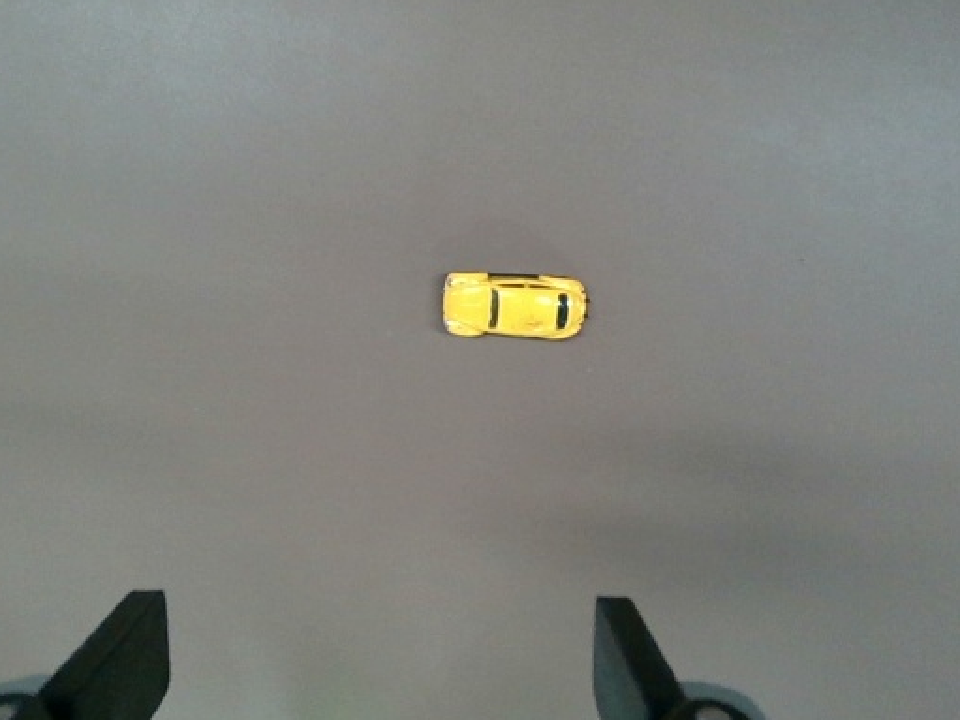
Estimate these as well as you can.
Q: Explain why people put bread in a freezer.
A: Freezing bread slows staling and mould, so it keeps for longer.
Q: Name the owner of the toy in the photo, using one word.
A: Unknown
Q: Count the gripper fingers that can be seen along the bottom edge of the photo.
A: Two fingers
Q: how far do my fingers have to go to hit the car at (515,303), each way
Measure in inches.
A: Right: 2.8 in, up: 1.9 in and forward: 14.5 in
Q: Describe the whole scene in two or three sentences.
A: A small yellow toy car lies on a plain grey surface, seen from above. The dark tips of a gripper reach in from the bottom left and bottom right. Nothing else is on the surface around the car.
